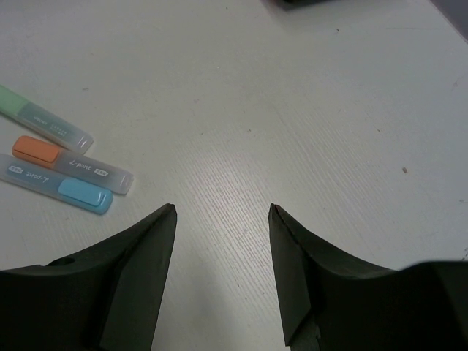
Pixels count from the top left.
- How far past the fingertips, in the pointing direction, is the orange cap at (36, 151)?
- 0.110 m.
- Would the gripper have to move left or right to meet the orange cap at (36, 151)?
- Left.
